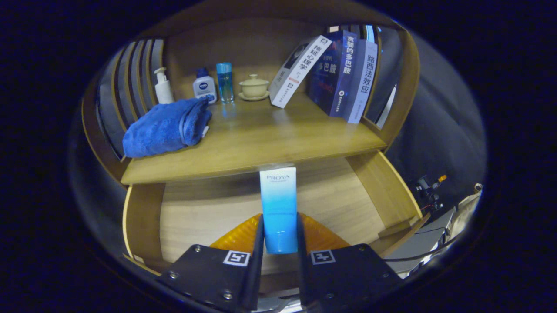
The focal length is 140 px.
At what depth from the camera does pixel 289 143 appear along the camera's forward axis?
0.221 meters

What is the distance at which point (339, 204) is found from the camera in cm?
27.4

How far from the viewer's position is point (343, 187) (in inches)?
11.98

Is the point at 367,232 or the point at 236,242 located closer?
the point at 236,242

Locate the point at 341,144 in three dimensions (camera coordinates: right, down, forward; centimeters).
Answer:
(10.3, -3.5, 22.9)

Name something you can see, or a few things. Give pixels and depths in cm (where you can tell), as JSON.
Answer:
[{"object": "folded blue towel", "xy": [167, 126], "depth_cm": 15.9}, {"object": "saucer", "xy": [255, 98], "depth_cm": 33.4}, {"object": "open drawer", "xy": [209, 208], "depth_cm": 24.8}, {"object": "tube", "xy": [278, 208], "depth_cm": 13.5}, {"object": "clear blue bottle", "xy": [225, 81]}, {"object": "white pump bottle", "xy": [163, 87]}]

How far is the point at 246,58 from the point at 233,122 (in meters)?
0.272

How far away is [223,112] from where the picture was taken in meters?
0.298

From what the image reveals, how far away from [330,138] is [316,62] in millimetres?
278

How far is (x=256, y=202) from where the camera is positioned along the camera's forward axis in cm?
26.8

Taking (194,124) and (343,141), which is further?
(343,141)

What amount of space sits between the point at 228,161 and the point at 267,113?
0.568ft

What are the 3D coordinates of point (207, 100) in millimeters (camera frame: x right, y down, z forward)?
(-166, -159, 258)

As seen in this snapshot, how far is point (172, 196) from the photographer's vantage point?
253 millimetres

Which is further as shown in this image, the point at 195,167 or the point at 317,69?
the point at 317,69

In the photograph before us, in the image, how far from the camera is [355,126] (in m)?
0.280

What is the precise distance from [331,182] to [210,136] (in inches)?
10.95

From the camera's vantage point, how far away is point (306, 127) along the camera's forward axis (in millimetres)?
262
